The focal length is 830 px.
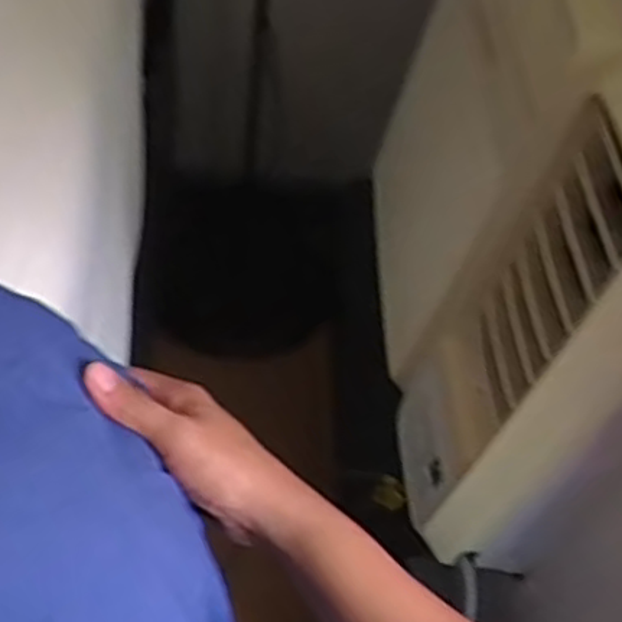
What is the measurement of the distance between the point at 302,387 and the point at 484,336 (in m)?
0.434

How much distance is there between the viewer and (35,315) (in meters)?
0.411

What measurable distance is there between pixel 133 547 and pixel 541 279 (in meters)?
0.292

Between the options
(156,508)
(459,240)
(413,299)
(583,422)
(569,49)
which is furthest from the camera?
(413,299)

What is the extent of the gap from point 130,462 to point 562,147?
1.031 feet

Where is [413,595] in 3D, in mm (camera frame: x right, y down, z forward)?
(49, 138, 391)

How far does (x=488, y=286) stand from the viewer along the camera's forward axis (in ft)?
1.881

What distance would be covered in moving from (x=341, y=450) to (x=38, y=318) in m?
0.623

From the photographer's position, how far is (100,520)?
331mm

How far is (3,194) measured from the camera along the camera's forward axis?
0.483 metres

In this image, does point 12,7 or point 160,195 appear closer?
point 12,7

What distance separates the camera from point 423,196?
72.3 cm

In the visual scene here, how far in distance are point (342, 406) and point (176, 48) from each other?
0.456 metres

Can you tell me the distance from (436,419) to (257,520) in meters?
0.235

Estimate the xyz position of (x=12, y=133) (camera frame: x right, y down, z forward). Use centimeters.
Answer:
(-18.6, -10.7, 51.9)

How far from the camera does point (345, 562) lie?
392 millimetres

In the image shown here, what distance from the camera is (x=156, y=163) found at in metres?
1.004

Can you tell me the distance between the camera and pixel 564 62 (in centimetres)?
53.0

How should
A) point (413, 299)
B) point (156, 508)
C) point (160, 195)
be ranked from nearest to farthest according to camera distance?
point (156, 508) → point (413, 299) → point (160, 195)

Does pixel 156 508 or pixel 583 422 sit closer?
pixel 156 508

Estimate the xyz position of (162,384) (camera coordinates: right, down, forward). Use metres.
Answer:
(-0.081, 0.040, 0.440)

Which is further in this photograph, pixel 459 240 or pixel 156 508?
pixel 459 240

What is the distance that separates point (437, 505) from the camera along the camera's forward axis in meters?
0.579
